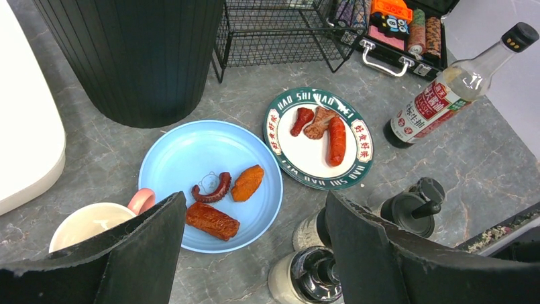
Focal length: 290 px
Q1. Dragging the pink-handled mug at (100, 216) to the left in the image: away from the centre or toward the centre?
1) away from the centre
2) toward the centre
A1. 1

Q2. Suppose the lens faces north horizontally: is the pink-handled mug more to the east or west of the image centre?
1) west
2) east
A2. 1

